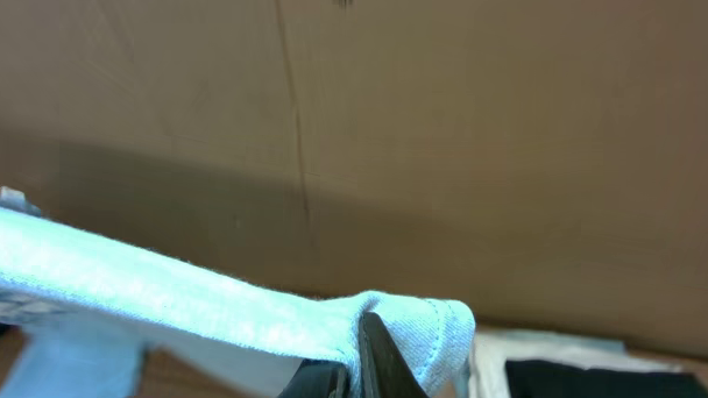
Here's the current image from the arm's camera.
<question>Is it pixel column 603, row 240 or pixel column 430, row 84 that's closer to the camera?</question>
<answer>Pixel column 430, row 84</answer>
<question>Relative to the camera, is pixel column 689, row 215 farther off than pixel column 504, row 272?</question>
<answer>No</answer>
<question>Work out how far pixel column 253, row 123 is from the camera's viewpoint. In meters, please.</question>
<answer>Around 0.371 meters</answer>
<question>Is the distance from the camera to pixel column 545, row 158 greater than the distance to pixel column 502, row 210?</question>
<answer>No</answer>
<question>Kindly provide the distance between pixel column 430, row 84 and pixel column 504, row 272. In meters, please.</question>
<answer>Around 0.300 meters</answer>
<question>Measure how far pixel column 545, row 158 and pixel column 689, row 215 are from each other. In meters, please.</question>
<answer>Around 0.165 meters</answer>
